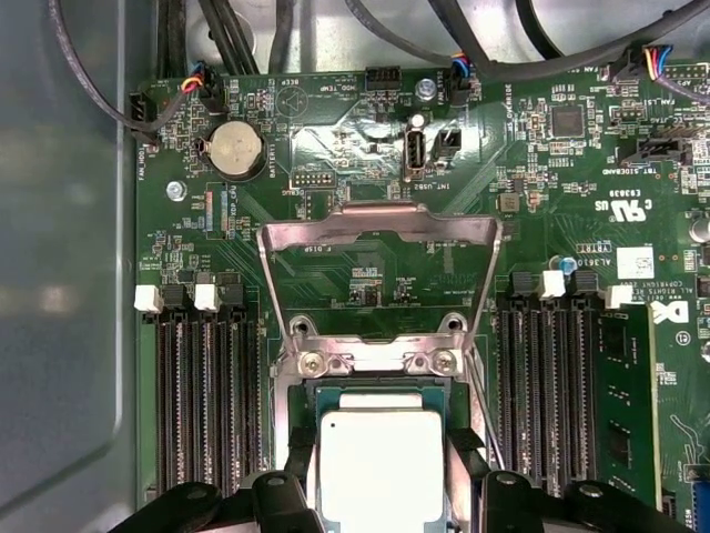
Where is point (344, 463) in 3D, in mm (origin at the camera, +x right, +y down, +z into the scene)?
(-4, 64, 148)

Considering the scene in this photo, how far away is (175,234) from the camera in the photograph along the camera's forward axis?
6.49 inches

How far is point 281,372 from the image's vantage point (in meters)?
0.16

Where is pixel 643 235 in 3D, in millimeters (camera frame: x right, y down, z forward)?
(105, -13, 158)

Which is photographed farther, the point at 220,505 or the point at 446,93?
the point at 446,93

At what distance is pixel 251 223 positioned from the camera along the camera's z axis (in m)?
0.16

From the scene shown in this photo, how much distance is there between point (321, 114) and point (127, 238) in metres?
0.09

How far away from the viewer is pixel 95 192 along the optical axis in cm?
14.6

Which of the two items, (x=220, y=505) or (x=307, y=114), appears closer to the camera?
(x=220, y=505)

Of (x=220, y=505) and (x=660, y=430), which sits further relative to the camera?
(x=660, y=430)

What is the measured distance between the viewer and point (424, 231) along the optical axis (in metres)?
0.16

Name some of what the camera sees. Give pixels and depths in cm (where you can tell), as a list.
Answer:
- cpu cover (377, 222)
- green motherboard (555, 167): 16.1 cm

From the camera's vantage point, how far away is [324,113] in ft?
0.54

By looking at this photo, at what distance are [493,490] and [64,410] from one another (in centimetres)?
12.2

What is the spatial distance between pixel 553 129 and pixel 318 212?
9.2cm

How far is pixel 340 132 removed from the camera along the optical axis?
164 millimetres

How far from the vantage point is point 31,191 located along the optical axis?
4.63 inches
